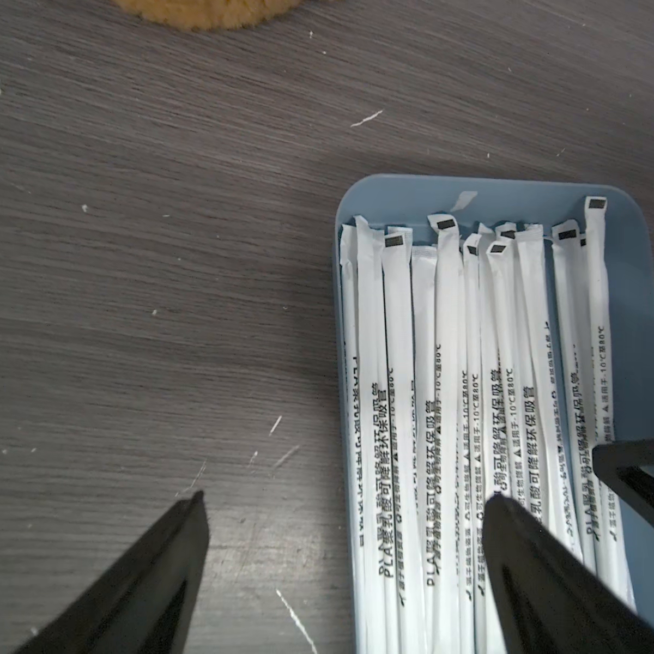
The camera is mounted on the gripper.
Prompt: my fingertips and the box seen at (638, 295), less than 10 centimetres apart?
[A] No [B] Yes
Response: A

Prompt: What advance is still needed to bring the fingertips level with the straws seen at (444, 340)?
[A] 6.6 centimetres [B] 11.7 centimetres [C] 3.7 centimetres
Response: B

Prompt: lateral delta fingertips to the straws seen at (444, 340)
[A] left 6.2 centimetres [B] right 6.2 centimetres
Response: B

